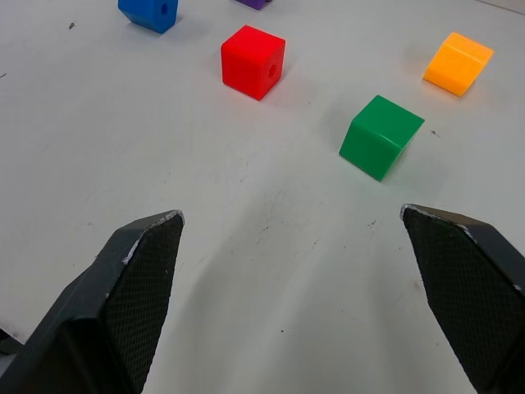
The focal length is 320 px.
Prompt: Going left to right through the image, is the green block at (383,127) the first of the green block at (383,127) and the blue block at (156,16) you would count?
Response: no

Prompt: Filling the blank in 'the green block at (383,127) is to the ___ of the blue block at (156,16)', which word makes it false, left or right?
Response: left

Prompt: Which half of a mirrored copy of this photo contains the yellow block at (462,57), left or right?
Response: left

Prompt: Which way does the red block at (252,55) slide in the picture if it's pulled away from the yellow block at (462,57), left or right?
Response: left

